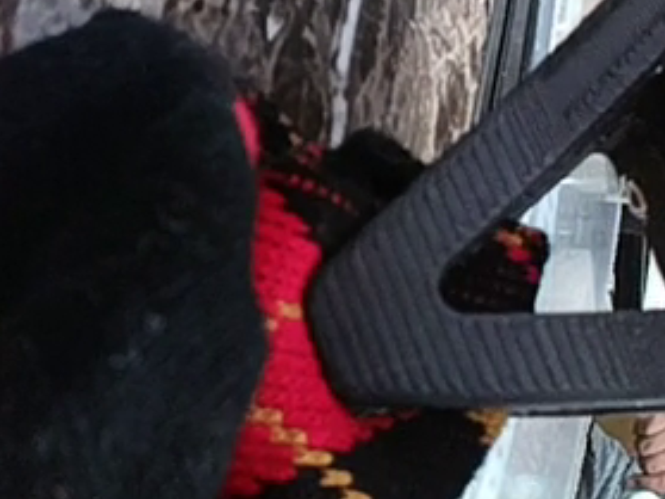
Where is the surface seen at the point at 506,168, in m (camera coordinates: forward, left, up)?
(0.088, -0.019, 0.009)

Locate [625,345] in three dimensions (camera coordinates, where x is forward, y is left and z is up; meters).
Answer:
(0.083, -0.031, -0.010)

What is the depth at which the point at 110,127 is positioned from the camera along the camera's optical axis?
0.184ft

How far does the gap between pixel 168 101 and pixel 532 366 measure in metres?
0.05

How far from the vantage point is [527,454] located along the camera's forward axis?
0.34 m

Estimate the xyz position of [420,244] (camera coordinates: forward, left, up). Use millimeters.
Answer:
(86, -9, 0)

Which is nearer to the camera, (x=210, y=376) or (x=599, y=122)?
(x=210, y=376)

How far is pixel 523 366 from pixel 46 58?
5.5cm

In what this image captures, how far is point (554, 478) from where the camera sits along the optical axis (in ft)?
1.48

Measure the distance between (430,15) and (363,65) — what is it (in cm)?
3.9

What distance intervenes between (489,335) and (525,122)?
0.02m

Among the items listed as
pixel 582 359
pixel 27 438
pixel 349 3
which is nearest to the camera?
pixel 27 438

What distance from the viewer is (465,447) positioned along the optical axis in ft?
0.30

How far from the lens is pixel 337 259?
87mm

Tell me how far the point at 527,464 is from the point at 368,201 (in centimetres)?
28.4

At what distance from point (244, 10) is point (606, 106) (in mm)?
47

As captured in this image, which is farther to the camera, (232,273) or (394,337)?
(394,337)

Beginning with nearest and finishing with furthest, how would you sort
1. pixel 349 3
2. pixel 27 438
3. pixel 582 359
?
pixel 27 438, pixel 582 359, pixel 349 3

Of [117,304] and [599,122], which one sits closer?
[117,304]

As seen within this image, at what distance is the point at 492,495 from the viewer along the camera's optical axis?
0.918 ft

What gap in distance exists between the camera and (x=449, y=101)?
0.621ft

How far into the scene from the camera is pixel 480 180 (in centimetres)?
8.8

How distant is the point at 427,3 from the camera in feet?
0.55
